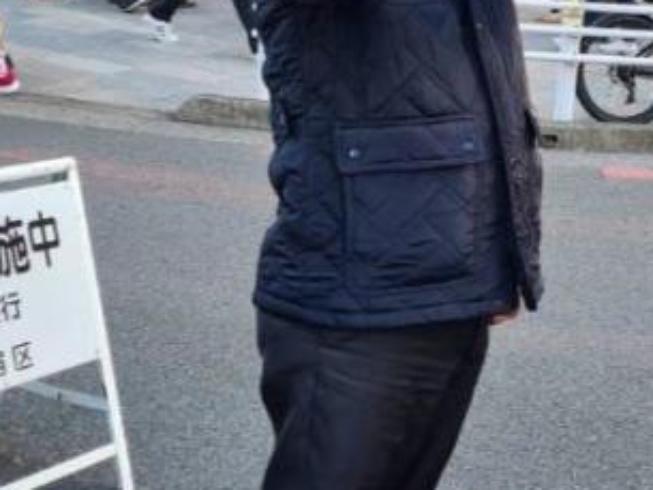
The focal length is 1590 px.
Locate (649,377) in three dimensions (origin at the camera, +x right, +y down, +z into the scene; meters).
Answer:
(1.14, 0.47, 5.57)

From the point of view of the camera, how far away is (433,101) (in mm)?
2408

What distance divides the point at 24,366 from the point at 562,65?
643 centimetres

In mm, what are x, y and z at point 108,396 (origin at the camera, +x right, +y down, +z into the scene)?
(-579, 403, 4359)

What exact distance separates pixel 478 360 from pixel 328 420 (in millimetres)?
303

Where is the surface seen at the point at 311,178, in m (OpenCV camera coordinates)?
(-0.02, -0.10, 2.48)

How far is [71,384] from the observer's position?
538 centimetres

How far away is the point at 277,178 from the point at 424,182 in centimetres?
27

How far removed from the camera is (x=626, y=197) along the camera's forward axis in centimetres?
854

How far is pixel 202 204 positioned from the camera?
7.80 metres

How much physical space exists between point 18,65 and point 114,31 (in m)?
1.84

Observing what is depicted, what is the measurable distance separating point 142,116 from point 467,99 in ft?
25.1

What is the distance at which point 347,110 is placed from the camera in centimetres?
241

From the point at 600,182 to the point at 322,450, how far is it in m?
6.58

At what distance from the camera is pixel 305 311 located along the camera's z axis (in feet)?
8.20

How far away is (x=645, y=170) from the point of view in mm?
9347

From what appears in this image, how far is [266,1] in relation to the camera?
8.11 feet

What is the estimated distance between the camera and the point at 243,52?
12.3m
